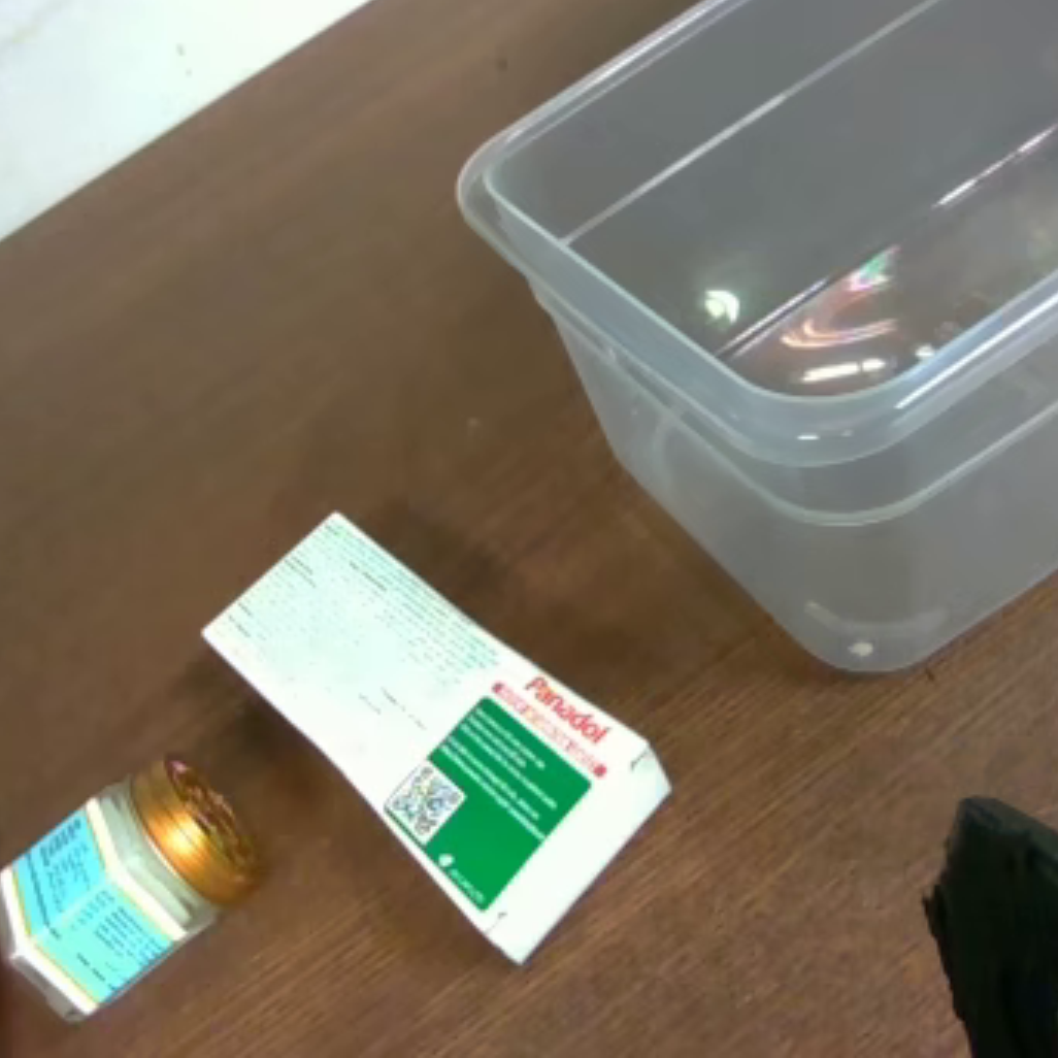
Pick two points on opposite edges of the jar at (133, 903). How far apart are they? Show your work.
Actual size ≈ 3.8 cm
Endpoints: (69, 819), (170, 952)
Size in pixels = √((170 − 69)² + (952 − 819)²) = 167 px
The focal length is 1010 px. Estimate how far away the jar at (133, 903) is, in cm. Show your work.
Depth = focal length × actual size ÷ size in pixels = 1010 × 3.8 ÷ 167 = 23.0 cm
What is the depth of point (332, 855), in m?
0.249
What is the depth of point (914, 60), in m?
0.288
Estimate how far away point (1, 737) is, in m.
0.318
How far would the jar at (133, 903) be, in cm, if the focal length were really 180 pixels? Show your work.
Depth = focal length × actual size ÷ size in pixels = 180 × 3.8 ÷ 167 = 4.1 cm
